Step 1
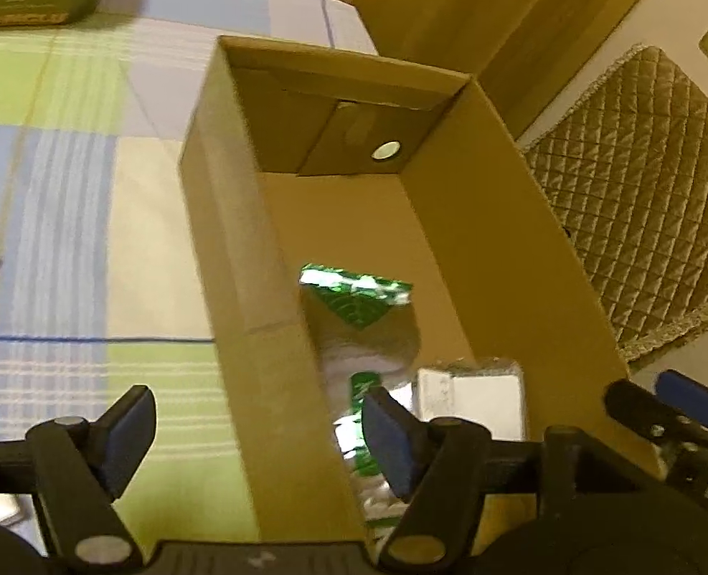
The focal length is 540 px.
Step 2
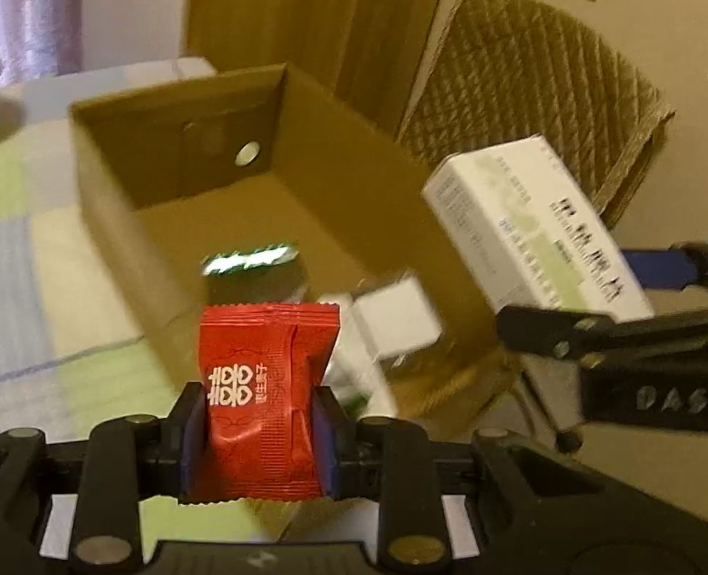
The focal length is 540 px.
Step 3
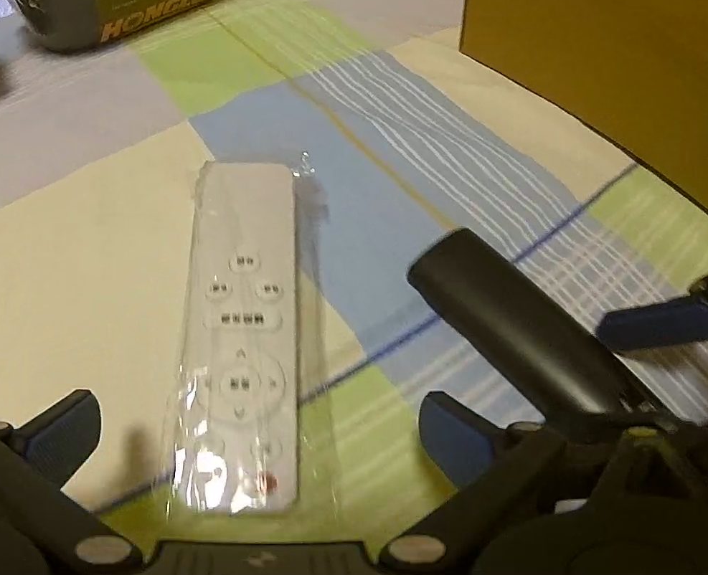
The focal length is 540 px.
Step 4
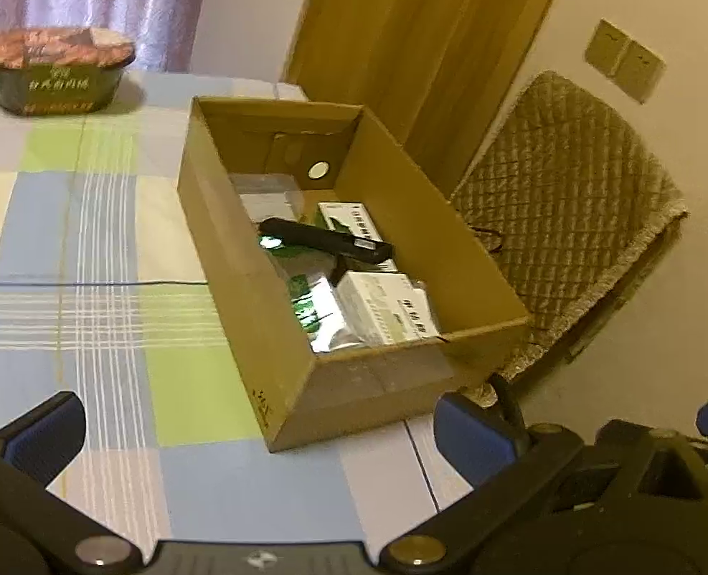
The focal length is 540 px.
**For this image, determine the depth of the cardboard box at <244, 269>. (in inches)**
16.1 in.

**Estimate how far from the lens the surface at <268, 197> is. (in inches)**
24.5 in.

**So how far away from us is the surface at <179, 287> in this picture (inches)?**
19.6 in.

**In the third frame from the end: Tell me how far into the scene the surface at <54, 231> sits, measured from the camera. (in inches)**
16.8 in.

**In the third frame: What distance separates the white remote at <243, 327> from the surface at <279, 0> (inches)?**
12.1 in.

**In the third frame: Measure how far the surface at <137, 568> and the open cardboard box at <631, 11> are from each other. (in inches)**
12.2 in.

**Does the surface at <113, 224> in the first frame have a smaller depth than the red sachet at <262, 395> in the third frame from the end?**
No.

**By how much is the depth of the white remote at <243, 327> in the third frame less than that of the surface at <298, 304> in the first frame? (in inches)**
1.2 in.

